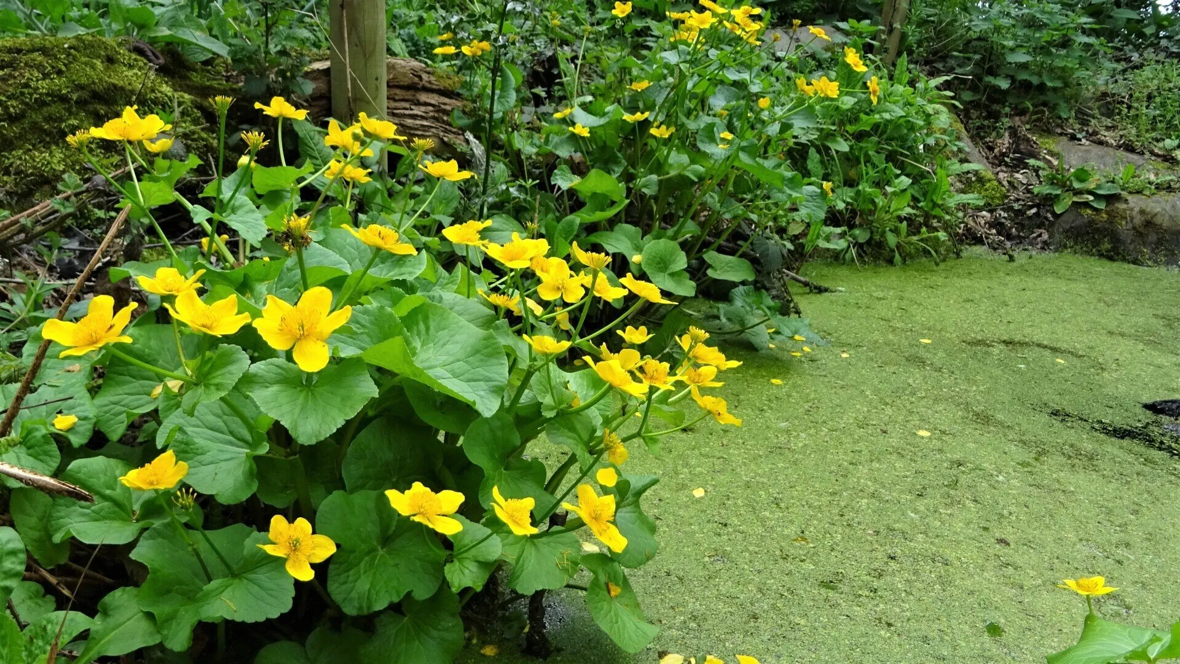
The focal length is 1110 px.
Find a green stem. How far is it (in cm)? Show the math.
Position in the image: (149, 366)
Edges: (106, 348), (193, 382)
Apparent size = sqrt((193 - 106)**2 + (382 - 348)**2) = 93 px
Real size ~ 4.3 cm
Distance = focal length * real size / apparent size = 1110 * 4.3 / 93 = 51.3 cm
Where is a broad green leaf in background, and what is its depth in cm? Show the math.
Position in the image: (446, 356)
Edges: (381, 342), (506, 382)
Apparent size = sqrt((506 - 381)**2 + (382 - 342)**2) = 131 px
Real size ~ 6.8 cm
Distance = focal length * real size / apparent size = 1110 * 6.8 / 131 = 57.6 cm
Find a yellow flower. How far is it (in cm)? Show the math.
Position in the image: (302, 327)
Edges: (255, 328), (347, 321)
Apparent size = sqrt((347 - 255)**2 + (328 - 321)**2) = 92 px
Real size ~ 4.2 cm
Distance = focal length * real size / apparent size = 1110 * 4.2 / 92 = 50.7 cm
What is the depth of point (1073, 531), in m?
0.86
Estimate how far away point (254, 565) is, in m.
0.55
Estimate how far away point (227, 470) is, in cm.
55.2
